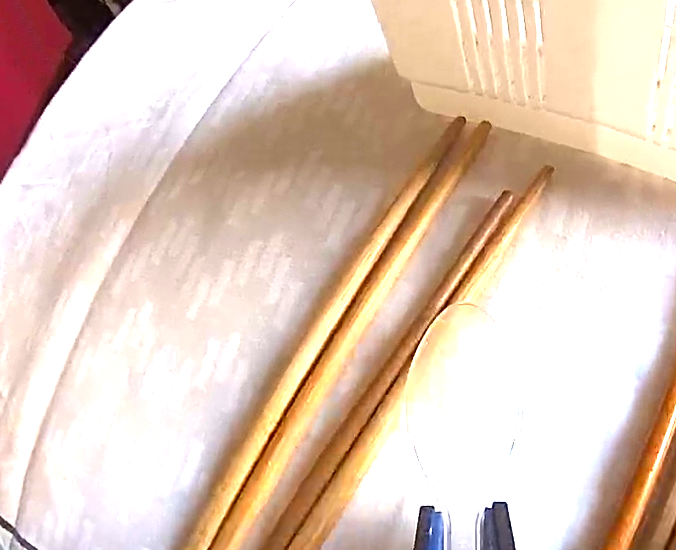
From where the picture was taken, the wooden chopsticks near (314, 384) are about 0.150 m away.
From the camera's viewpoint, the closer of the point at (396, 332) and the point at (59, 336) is the point at (396, 332).
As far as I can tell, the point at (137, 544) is 0.153 m from the camera.
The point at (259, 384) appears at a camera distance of 0.160 m.
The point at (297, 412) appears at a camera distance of 0.148 m.
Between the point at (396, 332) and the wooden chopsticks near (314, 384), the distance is 0.026 m.
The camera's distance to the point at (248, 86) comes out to 0.227 m.
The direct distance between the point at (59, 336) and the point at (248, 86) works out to 0.124 m.
